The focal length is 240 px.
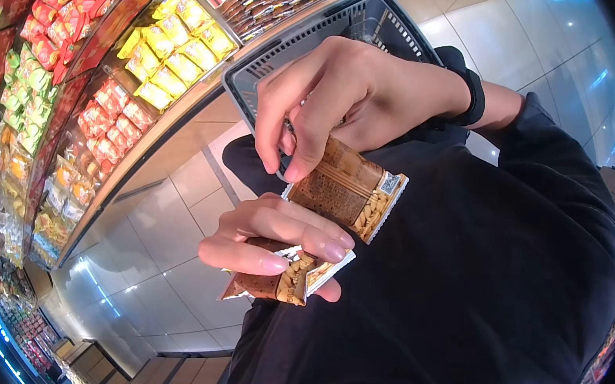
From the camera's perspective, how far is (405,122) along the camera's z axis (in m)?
0.151

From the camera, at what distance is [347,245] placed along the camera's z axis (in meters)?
0.165

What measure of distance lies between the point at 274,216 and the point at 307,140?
0.161 feet

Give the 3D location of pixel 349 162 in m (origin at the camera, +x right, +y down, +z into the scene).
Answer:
(0.027, -0.018, 0.148)

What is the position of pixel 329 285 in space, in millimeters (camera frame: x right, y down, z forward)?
(16, 62, 153)

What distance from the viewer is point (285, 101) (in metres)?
0.131

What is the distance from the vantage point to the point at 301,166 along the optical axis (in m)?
0.151

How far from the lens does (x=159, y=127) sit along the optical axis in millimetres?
607

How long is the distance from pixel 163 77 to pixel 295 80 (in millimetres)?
542

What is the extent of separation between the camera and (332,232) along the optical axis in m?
0.160

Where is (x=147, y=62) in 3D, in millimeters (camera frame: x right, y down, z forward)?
(-386, -329, 441)

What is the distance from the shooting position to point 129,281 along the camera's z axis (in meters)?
1.567

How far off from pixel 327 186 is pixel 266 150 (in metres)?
0.044

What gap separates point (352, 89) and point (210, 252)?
119 millimetres

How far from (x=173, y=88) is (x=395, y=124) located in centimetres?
56.7

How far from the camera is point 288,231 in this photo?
5.45 inches

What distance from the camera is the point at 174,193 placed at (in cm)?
130.9
